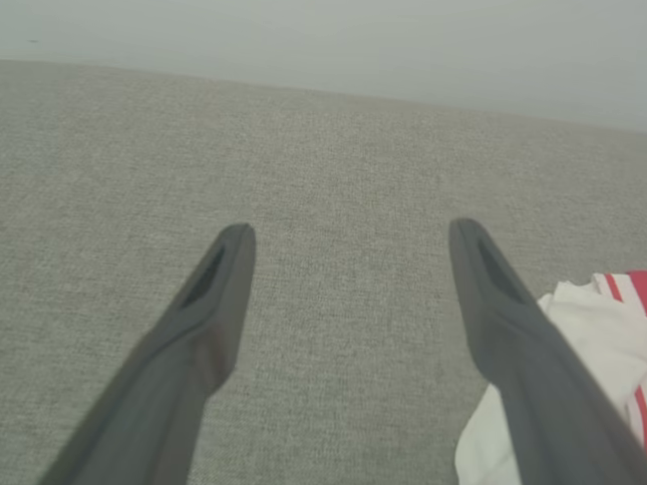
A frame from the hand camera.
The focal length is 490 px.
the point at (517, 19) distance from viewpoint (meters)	0.49
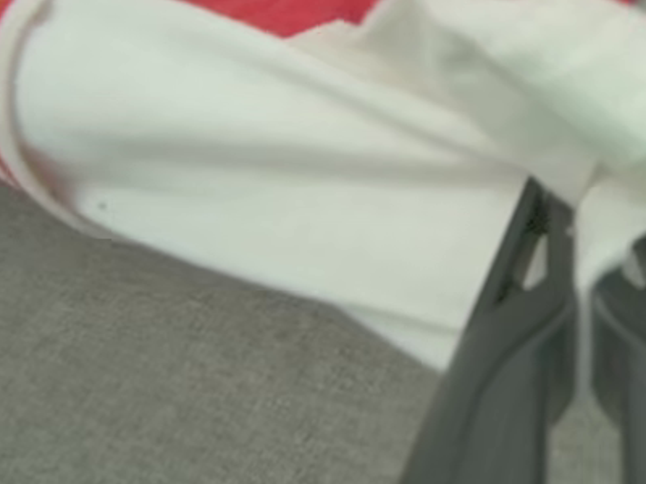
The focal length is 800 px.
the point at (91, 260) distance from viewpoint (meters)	0.24
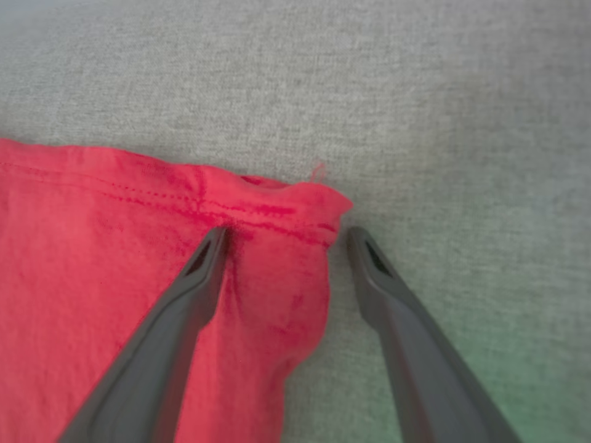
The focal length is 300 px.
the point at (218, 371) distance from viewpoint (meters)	0.10
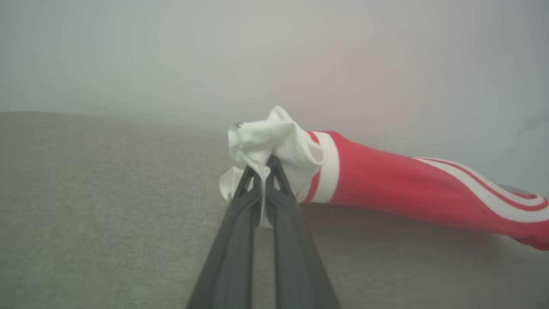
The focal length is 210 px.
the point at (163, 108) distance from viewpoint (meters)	0.43
